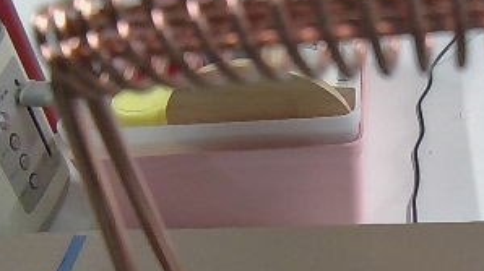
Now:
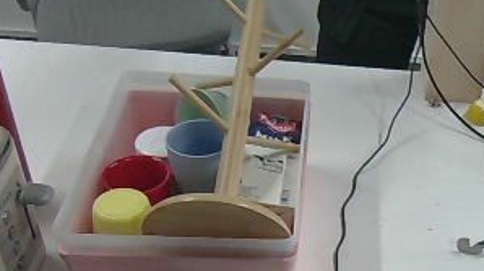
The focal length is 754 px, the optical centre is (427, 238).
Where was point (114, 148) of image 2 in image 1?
hidden
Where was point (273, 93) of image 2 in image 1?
out of view
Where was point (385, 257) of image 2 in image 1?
[476, 151]
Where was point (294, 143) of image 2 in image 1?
hidden
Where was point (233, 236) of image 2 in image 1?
[279, 117]
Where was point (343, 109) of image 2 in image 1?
hidden
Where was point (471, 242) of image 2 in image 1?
out of view
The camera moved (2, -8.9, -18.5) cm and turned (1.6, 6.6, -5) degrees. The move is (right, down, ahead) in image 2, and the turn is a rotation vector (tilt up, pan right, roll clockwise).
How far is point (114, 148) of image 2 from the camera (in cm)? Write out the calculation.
Same point in image 1: hidden, so can't triangulate
Depth: about 89.8 cm
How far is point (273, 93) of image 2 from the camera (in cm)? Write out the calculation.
Same point in image 1: out of view, so can't triangulate
Depth: about 98.5 cm
